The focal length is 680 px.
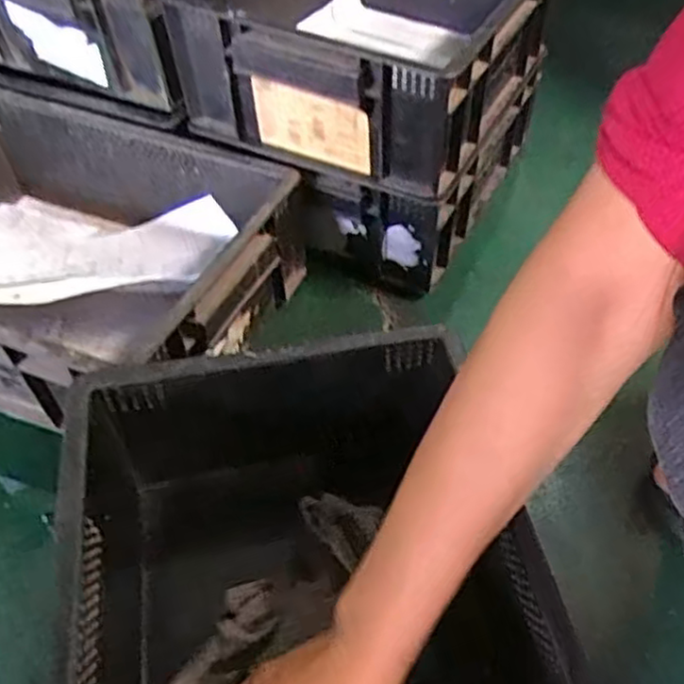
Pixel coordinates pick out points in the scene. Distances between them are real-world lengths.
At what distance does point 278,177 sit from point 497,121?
0.232 meters

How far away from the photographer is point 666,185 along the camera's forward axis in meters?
0.227

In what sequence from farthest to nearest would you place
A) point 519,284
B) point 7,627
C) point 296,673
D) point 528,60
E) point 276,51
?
point 528,60 → point 276,51 → point 7,627 → point 296,673 → point 519,284

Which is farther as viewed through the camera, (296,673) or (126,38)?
(126,38)

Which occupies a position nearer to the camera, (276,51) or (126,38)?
(276,51)

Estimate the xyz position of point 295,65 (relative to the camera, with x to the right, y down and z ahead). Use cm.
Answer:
(-2.8, -20.6, 53.4)

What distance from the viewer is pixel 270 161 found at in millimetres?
607

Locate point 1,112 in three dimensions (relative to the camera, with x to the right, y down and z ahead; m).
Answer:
(-0.297, -0.206, 0.692)

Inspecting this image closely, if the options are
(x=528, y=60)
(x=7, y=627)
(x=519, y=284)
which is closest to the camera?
(x=519, y=284)

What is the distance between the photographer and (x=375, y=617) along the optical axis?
1.076ft

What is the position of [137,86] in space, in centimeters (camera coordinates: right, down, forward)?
(-17.2, -22.7, 66.0)

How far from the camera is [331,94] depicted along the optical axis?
0.538 metres

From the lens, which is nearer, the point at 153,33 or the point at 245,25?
the point at 245,25

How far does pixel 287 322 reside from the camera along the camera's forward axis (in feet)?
2.121

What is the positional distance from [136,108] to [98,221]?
0.419 feet

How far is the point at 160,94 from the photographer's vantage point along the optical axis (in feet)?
2.141

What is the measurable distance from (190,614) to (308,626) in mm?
103

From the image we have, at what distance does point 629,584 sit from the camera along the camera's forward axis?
46.5 cm

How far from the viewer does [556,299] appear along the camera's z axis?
28.9cm

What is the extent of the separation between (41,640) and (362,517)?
21.5 cm

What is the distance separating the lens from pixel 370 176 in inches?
23.29

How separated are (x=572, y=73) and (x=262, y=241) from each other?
141.6cm
